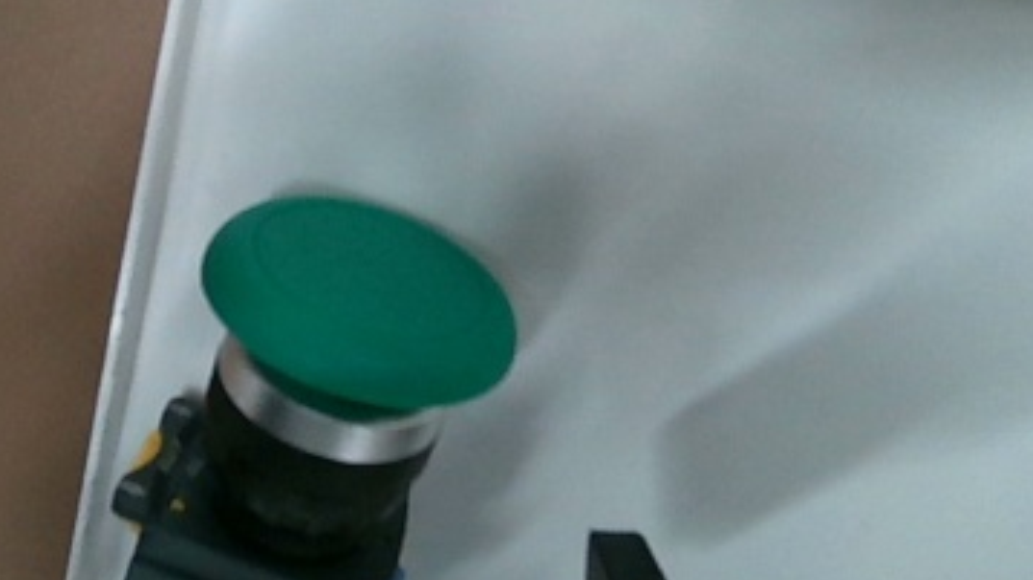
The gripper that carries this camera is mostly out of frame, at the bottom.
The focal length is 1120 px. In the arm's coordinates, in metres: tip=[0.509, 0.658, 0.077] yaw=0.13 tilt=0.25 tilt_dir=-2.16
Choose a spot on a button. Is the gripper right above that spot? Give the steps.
Button: at (333, 414)
Going straight down, the gripper lands at: (286, 561)
Error right in the image: about 0.007 m
Error up in the image: about 0.023 m
Image right, in the arm's axes = (cos(yaw), sin(yaw)) = (cos(0.13), sin(0.13)) = (0.992, 0.130)
Image up, in the arm's axes = (-sin(yaw), cos(yaw)) = (-0.130, 0.992)
Move = error right * image right + error up * image up = 0.007 * (0.992, 0.130) + 0.023 * (-0.130, 0.992) = (0.004, 0.024) m
Target = tip + move = (0.509, 0.658) + (0.004, 0.024) = (0.513, 0.682) m
Length of the move = sqrt(0.004^2 + 0.024^2) = 0.024 m
Lined up (within 0.02 m)? 0.024 >= 0.02, so no
